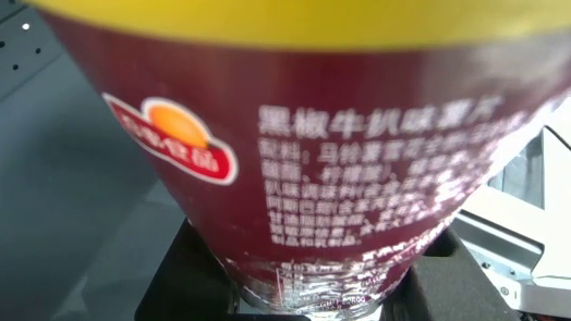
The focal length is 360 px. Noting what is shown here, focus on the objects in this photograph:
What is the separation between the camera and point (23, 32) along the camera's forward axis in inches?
11.20

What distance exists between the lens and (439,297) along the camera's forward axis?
0.068 m

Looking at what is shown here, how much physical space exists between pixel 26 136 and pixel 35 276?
0.372ft

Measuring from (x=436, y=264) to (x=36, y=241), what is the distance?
254 millimetres

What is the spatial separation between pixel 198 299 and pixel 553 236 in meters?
0.428

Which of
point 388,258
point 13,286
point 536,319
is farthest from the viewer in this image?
point 536,319

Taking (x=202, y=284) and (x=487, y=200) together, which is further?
(x=487, y=200)

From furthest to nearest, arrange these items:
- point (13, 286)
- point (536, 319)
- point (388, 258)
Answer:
point (536, 319)
point (13, 286)
point (388, 258)

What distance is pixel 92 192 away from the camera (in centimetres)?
25.7

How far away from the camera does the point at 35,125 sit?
0.910ft

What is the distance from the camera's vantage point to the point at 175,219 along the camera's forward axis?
258mm

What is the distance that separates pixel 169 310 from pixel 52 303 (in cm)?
19.9

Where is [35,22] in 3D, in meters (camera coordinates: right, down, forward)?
(-0.208, -0.115, 0.293)

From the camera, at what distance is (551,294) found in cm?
34.3

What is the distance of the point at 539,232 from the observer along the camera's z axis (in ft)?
1.219

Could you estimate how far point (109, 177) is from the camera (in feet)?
0.872

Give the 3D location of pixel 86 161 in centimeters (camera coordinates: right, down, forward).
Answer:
(-15.2, 0.1, 26.9)

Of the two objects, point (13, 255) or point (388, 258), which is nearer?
point (388, 258)

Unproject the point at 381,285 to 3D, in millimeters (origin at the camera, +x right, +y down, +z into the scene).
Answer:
(19, 25, 70)

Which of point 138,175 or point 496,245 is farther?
point 496,245

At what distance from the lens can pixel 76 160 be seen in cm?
26.8

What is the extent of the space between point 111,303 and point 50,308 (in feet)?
0.115

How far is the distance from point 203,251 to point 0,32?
0.973ft
